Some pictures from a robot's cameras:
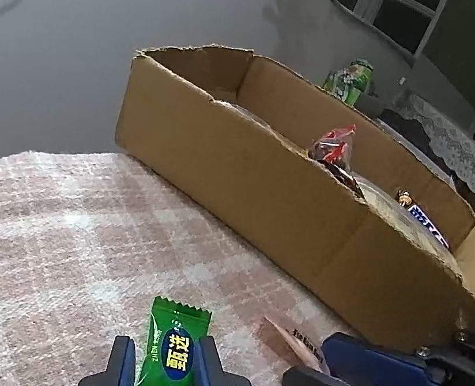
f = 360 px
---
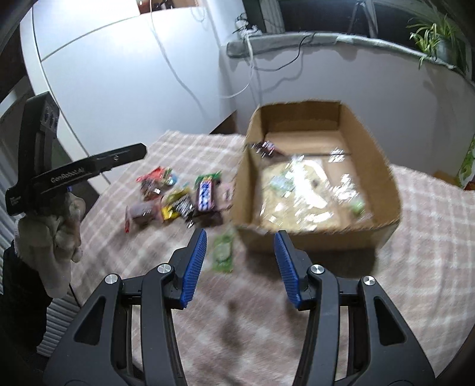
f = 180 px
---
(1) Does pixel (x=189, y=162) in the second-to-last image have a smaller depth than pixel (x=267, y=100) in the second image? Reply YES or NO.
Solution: YES
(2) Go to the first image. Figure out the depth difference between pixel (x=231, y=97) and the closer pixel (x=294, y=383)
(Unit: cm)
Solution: 20.0 cm
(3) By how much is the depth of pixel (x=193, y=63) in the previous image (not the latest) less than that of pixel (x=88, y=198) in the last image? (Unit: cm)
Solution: 13.6 cm
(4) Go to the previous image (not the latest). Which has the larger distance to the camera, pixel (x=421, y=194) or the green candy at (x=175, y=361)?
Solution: pixel (x=421, y=194)
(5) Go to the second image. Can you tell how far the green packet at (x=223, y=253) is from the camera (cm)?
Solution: 20.6 cm
